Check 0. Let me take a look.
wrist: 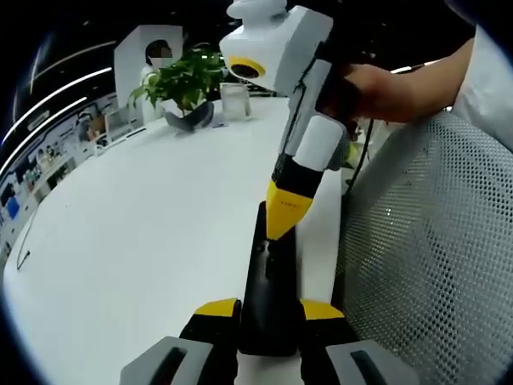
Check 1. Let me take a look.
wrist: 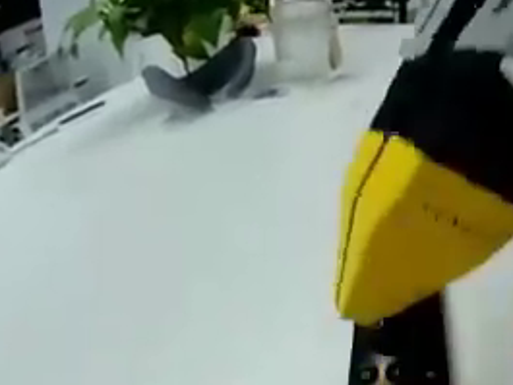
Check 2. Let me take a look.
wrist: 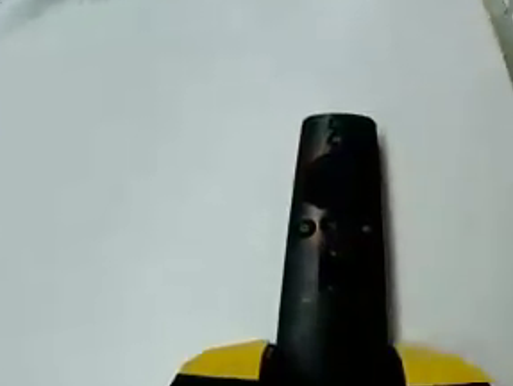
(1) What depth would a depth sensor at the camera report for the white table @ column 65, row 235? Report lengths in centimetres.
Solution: Approximately 19.4 centimetres.
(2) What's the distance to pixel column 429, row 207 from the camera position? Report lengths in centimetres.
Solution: 16.0 centimetres.
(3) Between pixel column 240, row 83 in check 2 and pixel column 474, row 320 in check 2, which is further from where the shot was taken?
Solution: pixel column 240, row 83 in check 2
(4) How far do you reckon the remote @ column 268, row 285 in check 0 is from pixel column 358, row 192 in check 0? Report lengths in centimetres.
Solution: I get 14.8 centimetres.
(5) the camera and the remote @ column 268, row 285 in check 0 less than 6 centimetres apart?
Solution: No.
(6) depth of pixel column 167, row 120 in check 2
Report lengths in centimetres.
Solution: 23.3 centimetres, roughly.
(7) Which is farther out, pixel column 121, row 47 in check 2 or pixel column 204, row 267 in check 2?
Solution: Pixel column 121, row 47 in check 2, it's more distant.
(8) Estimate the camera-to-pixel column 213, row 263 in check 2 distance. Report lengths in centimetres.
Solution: Estimated at 16.8 centimetres.
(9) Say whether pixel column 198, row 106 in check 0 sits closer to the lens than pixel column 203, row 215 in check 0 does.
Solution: No.
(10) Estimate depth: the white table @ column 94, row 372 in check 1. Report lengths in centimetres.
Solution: The white table @ column 94, row 372 in check 1 sits about 19.5 centimetres away.
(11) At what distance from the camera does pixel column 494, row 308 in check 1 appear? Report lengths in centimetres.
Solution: It's about 15.8 centimetres away.
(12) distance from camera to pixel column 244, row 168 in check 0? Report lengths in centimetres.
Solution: About 30.4 centimetres from the camera.
